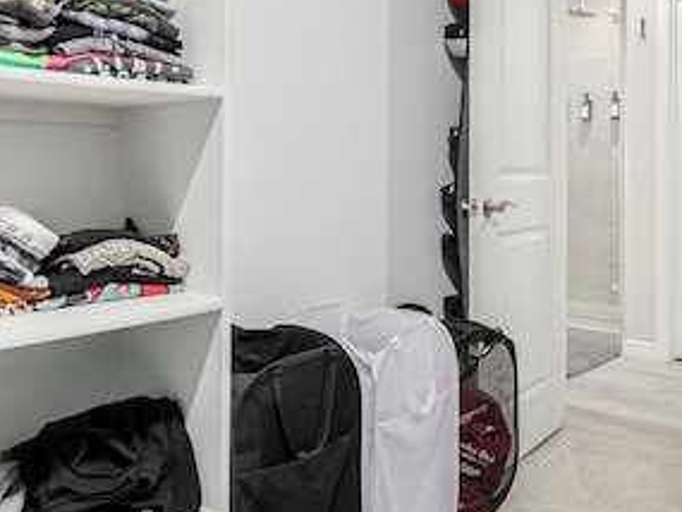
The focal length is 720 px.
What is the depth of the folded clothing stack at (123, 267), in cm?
134.9
